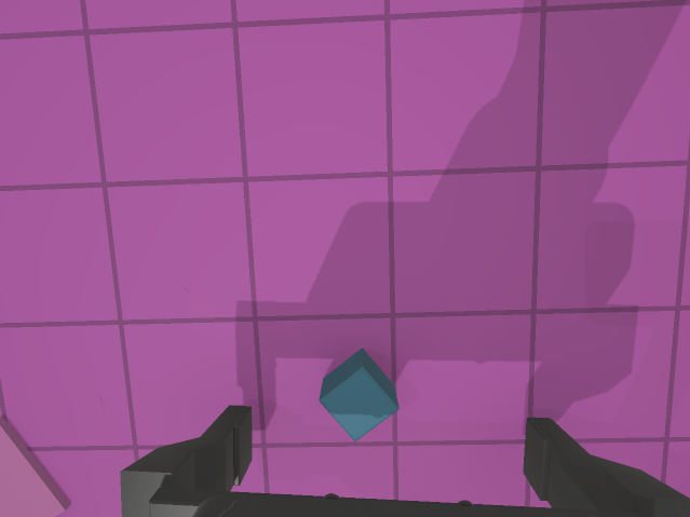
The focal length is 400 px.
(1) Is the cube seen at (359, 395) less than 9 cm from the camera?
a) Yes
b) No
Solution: b
